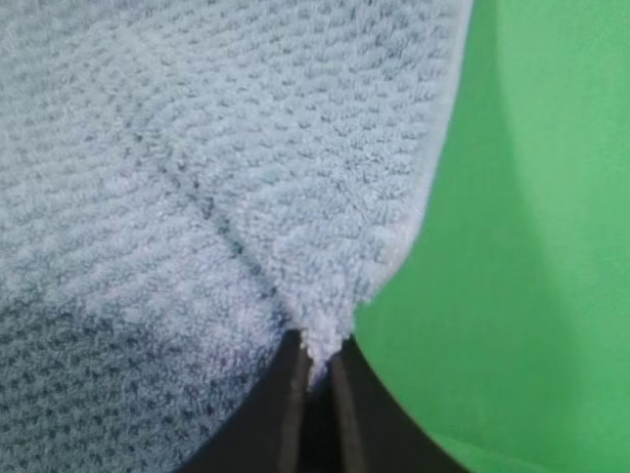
Where in the image do you see the towel, and how far from the camera (in cm)?
327,329, 11.5 centimeters
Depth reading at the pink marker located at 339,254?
Can't see any pink marker
At what distance from the camera does the point at 619,94 appear?
About 17.9 centimeters
